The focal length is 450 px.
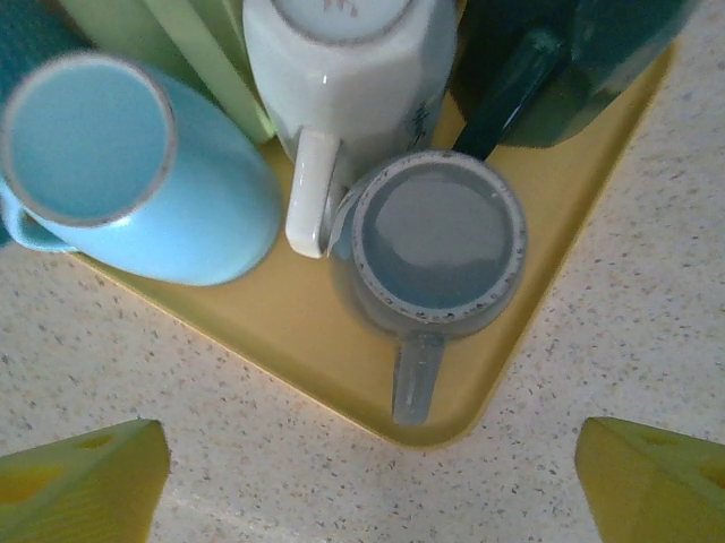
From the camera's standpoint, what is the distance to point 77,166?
0.446 ft

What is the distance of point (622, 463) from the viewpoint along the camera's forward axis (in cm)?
7.8

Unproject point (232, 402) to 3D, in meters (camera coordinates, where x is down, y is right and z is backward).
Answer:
(0.068, -0.070, -0.236)

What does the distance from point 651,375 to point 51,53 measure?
1.037 feet

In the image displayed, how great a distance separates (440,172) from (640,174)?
6.44 inches

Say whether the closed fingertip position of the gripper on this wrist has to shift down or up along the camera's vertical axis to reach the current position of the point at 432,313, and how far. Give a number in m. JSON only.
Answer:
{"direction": "up", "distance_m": 0.023}

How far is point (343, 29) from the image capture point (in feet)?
0.443

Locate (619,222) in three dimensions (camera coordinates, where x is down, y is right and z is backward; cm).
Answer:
(-2.9, 13.7, -23.6)

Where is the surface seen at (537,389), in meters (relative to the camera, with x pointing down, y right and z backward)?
(0.060, 0.091, -0.232)

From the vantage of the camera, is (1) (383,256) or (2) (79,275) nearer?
(1) (383,256)

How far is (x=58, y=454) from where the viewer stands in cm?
7.4

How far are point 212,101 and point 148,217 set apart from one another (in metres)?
0.082

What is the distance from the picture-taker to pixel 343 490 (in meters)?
0.232

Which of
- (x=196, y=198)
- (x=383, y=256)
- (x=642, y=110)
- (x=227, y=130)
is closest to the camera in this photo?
(x=383, y=256)

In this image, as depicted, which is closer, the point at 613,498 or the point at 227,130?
the point at 613,498

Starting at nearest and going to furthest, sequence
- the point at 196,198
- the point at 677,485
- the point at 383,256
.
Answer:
the point at 677,485, the point at 383,256, the point at 196,198

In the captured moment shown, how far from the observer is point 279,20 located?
0.132 meters

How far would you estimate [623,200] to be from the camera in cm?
23.7

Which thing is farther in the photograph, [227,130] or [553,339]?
[553,339]

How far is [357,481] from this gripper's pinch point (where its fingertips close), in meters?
0.158

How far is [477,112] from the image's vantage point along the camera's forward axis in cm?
17.3

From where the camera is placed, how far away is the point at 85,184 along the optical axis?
0.444 ft

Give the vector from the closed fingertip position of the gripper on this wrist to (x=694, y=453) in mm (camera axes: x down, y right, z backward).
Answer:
(-5, 53, 21)

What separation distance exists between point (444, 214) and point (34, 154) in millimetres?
128

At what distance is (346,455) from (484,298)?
141 mm

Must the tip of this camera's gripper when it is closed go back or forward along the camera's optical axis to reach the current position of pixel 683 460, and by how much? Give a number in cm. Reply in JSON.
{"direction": "back", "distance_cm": 2.3}

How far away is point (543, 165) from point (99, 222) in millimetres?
208
